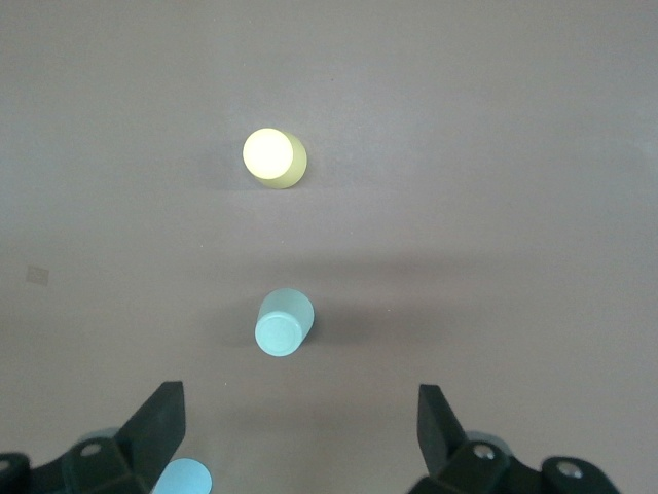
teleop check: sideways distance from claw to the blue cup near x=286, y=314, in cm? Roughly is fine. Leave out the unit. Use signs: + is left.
4

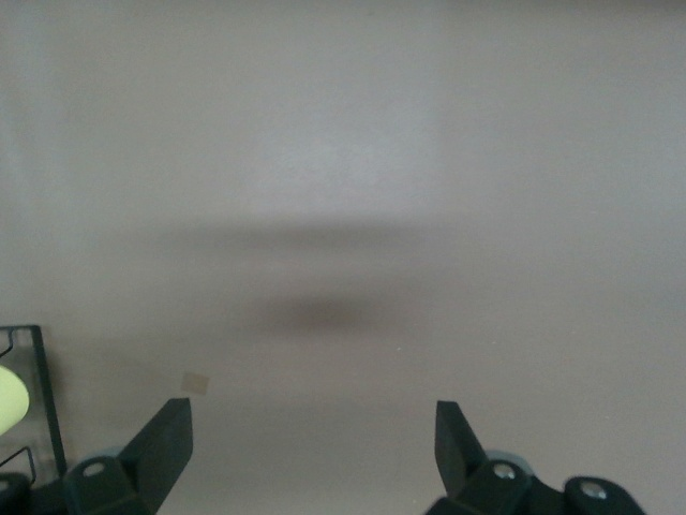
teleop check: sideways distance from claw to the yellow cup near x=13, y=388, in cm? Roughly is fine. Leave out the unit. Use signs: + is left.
30

